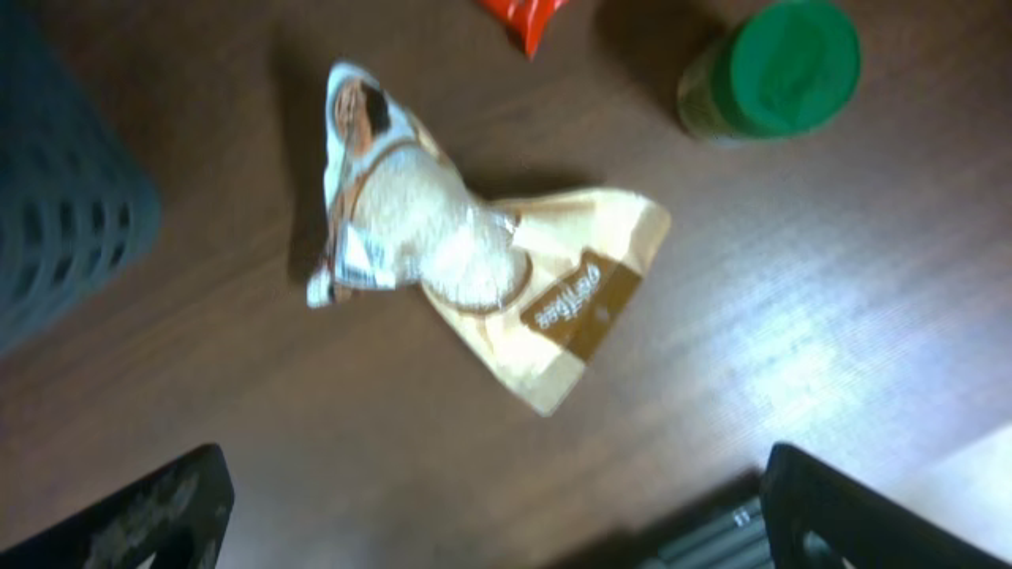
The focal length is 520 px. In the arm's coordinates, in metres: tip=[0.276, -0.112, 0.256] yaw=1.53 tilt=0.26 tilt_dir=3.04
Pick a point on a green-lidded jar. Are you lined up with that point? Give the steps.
Green-lidded jar: pixel (767, 86)
Spot straight below the gripper: (497, 278)
Offset right in the image: about 0.136 m
Offset up in the image: about 0.106 m
Image right, in the arm's axes = (cos(yaw), sin(yaw)) = (cos(1.53), sin(1.53)) = (0.041, 0.999)
Image up, in the arm's axes = (-sin(yaw), cos(yaw)) = (-0.999, 0.041)
Move = offset right * image right + offset up * image up = 0.136 * (0.041, 0.999) + 0.106 * (-0.999, 0.041) = (-0.100, 0.140) m
New position = tip + move = (0.276, -0.112) + (-0.100, 0.140) = (0.176, 0.028) m
Length of the move = sqrt((-0.100)^2 + 0.140^2) = 0.172 m
Lined up (within 0.02 m)? 0.172 >= 0.02, so no
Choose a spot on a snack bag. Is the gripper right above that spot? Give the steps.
Snack bag: pixel (528, 267)
Spot straight below the gripper: (497, 278)
Offset right in the image: about 0.019 m
Offset up in the image: about 0.007 m
Image right, in the arm's axes = (cos(yaw), sin(yaw)) = (cos(1.53), sin(1.53)) = (0.041, 0.999)
Image up, in the arm's axes = (-sin(yaw), cos(yaw)) = (-0.999, 0.041)
Move = offset right * image right + offset up * image up = 0.019 * (0.041, 0.999) + 0.007 * (-0.999, 0.041) = (-0.006, 0.019) m
New position = tip + move = (0.276, -0.112) + (-0.006, 0.019) = (0.270, -0.093) m
Length of the move = sqrt((-0.006)^2 + 0.019^2) = 0.01992 m
Lined up (within 0.02 m)? 0.01992 < 0.02, so yes
